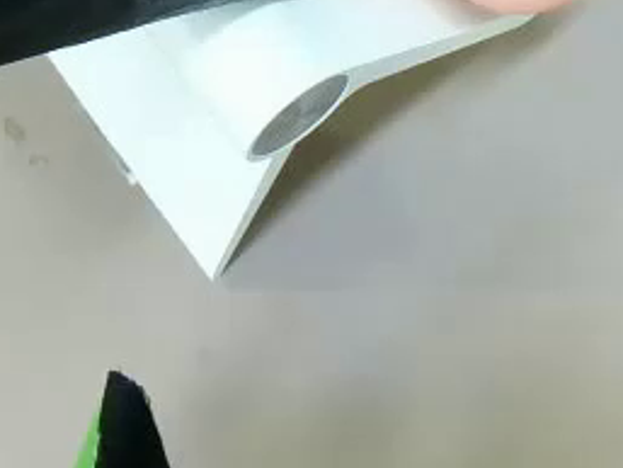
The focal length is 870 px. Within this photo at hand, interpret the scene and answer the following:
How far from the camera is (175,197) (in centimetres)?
24.0

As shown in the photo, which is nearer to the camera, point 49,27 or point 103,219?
point 49,27

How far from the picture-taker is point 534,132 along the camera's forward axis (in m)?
0.23

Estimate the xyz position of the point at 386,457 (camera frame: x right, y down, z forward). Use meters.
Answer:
(0.021, 0.063, 0.241)

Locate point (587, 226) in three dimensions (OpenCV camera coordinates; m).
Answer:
(0.076, -0.001, 0.231)

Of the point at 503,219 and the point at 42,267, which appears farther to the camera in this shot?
the point at 42,267

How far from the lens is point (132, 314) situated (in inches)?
10.07

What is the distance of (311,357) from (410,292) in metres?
0.03

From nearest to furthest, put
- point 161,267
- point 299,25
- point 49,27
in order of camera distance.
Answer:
point 49,27
point 299,25
point 161,267

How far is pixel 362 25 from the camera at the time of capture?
16.3 centimetres

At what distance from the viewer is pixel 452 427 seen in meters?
0.24

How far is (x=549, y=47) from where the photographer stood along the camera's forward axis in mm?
234

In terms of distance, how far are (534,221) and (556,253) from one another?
1.1 cm

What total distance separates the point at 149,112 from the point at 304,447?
103 millimetres

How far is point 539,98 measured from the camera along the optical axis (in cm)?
23.5

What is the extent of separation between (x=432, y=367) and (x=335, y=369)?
0.089 ft

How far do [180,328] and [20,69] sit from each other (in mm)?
97

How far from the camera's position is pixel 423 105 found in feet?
0.79

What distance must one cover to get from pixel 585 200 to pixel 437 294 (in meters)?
0.05

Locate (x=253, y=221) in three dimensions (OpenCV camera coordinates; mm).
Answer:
(-17, -3, 249)

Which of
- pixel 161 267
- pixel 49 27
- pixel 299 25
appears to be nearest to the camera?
pixel 49 27

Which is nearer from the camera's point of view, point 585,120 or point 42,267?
point 585,120

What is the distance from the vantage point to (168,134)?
0.734ft
